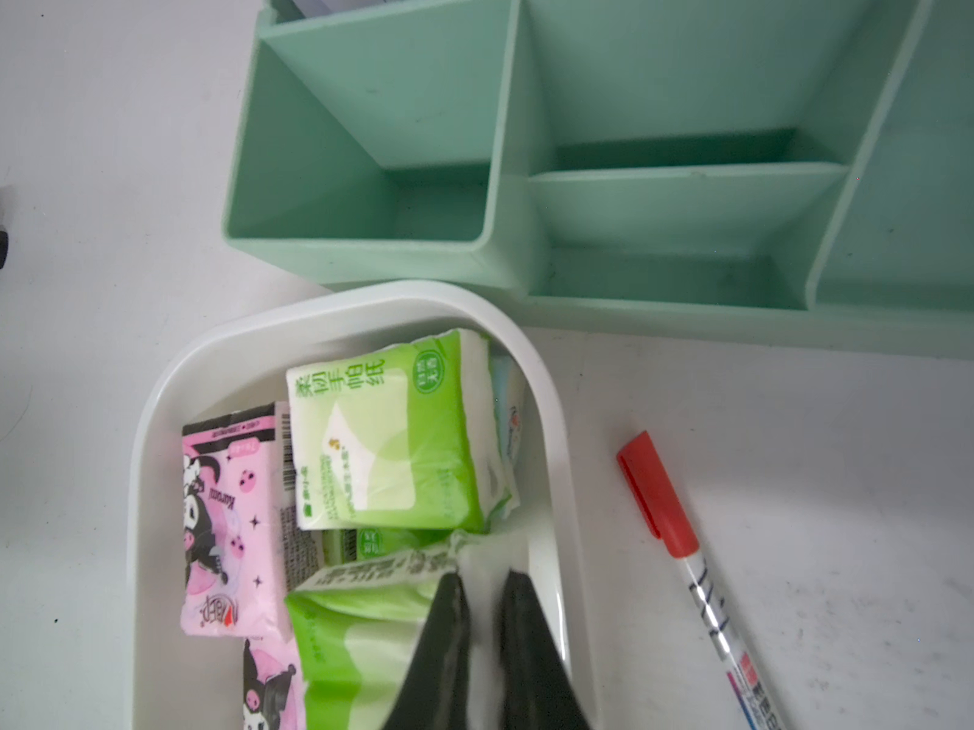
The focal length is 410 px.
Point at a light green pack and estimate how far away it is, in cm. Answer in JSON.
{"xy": [394, 427], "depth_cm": 12.0}
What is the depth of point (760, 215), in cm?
12.1
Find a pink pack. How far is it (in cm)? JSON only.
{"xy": [239, 497], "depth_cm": 14.2}
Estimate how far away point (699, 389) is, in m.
0.155
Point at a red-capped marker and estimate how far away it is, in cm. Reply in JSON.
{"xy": [641, 465], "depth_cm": 15.2}
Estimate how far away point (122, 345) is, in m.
0.256
